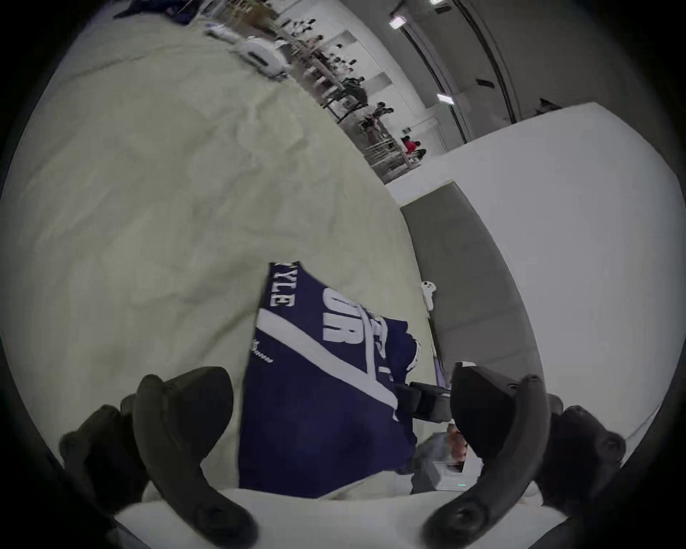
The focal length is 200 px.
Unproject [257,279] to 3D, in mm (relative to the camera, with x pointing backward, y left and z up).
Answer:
(-179, 80, -4)

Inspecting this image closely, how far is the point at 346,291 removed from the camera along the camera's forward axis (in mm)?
301

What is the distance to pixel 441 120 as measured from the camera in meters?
5.253

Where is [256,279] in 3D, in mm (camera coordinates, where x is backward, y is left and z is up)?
(-178, 80, -4)

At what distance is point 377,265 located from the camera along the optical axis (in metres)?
0.447

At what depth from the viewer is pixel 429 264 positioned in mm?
883

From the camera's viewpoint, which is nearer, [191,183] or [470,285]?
[191,183]

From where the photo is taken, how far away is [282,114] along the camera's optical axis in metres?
0.346

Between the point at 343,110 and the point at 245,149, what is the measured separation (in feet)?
9.811

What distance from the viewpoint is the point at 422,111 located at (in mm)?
5136

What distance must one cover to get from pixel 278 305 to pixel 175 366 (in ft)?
0.332

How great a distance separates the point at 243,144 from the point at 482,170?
136.8cm

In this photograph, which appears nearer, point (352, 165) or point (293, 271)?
point (293, 271)

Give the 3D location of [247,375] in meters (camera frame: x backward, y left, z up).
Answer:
(-0.134, 0.074, -0.077)

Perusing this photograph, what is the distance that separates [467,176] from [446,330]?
986mm

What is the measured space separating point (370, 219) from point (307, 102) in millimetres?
512

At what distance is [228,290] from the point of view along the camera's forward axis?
150mm

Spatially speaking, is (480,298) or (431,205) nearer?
(480,298)

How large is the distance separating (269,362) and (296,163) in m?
0.316

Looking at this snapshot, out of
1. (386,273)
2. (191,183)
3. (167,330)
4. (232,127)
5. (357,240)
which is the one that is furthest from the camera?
(386,273)

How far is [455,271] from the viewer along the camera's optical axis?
0.784m

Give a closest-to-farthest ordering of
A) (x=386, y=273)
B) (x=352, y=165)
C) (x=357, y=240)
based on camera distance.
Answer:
(x=357, y=240) → (x=386, y=273) → (x=352, y=165)

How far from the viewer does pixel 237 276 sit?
0.161 m
